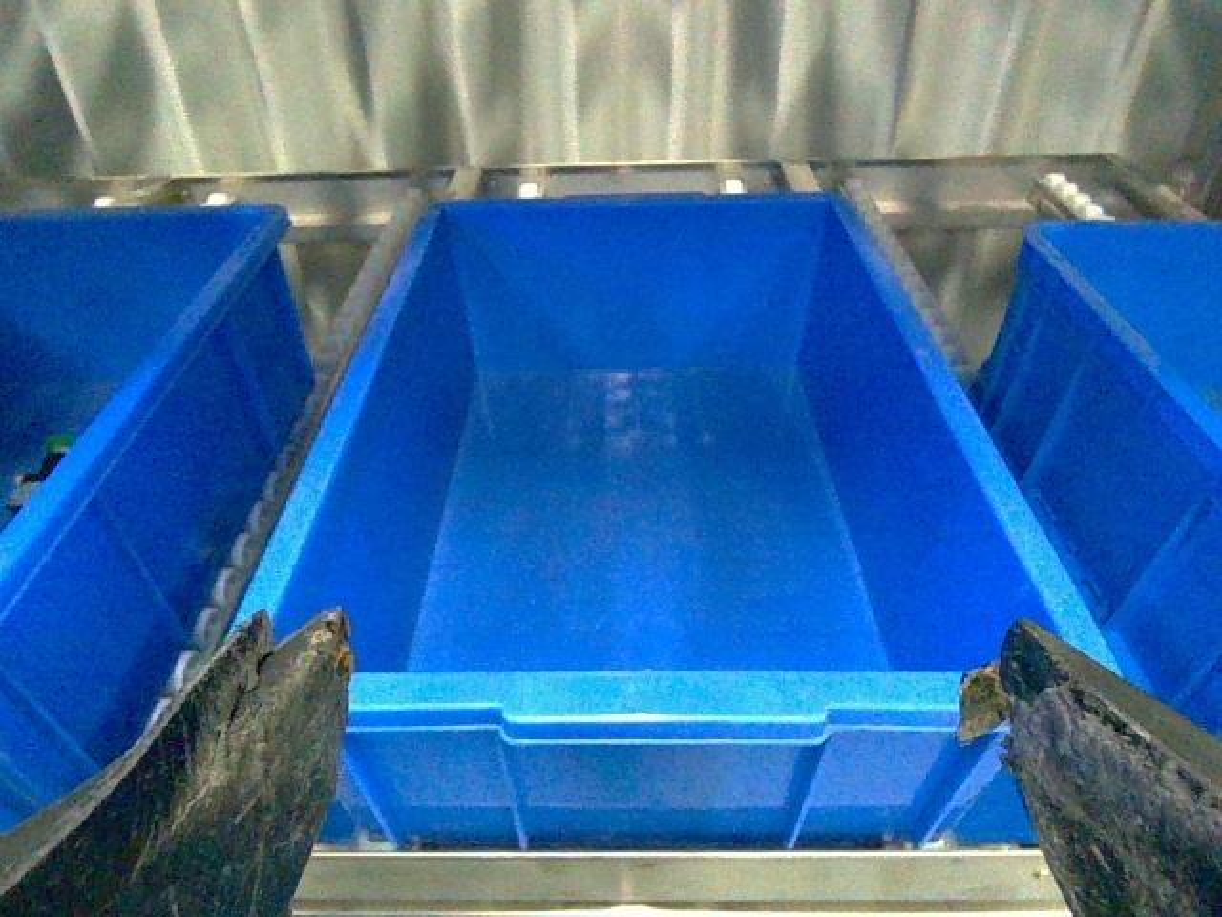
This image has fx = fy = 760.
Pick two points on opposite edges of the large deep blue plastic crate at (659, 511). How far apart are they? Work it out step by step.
Physical size: about 36.4 cm
Edges: (278, 529), (1034, 518)
Size in the image = sqrt((1034 - 278)^2 + (529 - 518)^2) = 756 px
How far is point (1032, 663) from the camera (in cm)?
9.1
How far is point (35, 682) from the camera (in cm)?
36.8
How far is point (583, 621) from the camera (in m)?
0.541
